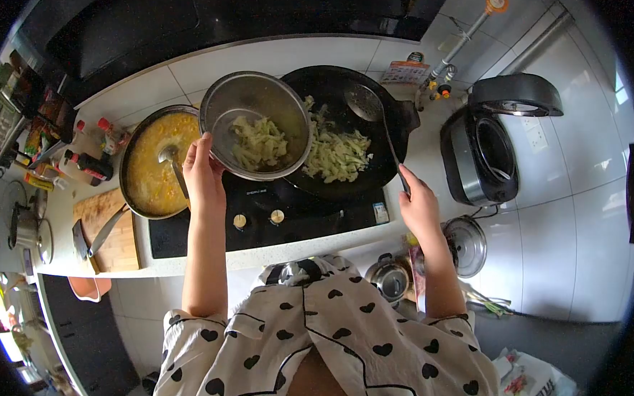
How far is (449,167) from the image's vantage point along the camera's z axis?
0.67 m

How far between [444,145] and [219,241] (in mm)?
767

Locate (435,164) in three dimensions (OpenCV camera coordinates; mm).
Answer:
(452, -125, 746)

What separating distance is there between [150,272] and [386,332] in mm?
662

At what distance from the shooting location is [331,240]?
0.63 metres

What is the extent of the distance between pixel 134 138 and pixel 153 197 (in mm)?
196

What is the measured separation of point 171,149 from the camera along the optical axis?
47.1 centimetres

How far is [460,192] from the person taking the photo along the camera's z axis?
2.077ft

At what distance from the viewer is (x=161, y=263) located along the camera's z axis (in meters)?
0.53

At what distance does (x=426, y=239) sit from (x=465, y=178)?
0.41m

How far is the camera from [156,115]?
0.47m

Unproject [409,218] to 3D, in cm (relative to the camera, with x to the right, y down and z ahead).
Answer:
(15.4, 3.5, 34.6)

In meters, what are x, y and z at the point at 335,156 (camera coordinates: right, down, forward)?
(0.046, -0.104, 0.550)

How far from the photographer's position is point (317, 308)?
31.2 centimetres

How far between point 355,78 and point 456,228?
3.063ft

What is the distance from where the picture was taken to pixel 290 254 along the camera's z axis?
0.61 m

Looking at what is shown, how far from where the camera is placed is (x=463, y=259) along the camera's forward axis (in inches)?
36.43

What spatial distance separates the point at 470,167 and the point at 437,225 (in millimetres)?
368

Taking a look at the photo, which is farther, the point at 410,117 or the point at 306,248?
the point at 306,248
